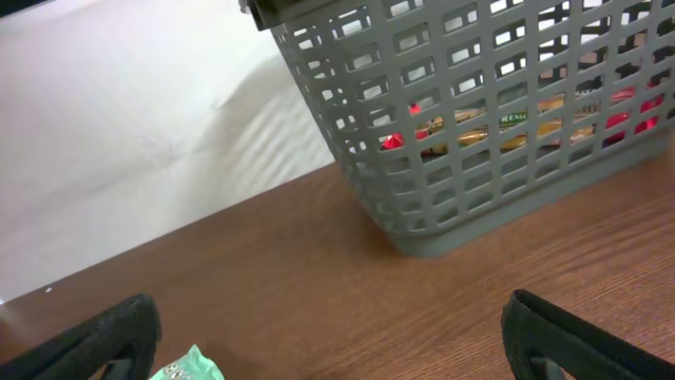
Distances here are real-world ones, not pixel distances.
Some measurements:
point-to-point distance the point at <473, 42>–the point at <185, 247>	0.50 metres
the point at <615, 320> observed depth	0.24 metres
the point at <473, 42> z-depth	0.24 metres
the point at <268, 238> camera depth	0.49 metres
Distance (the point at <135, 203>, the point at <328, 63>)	0.50 metres
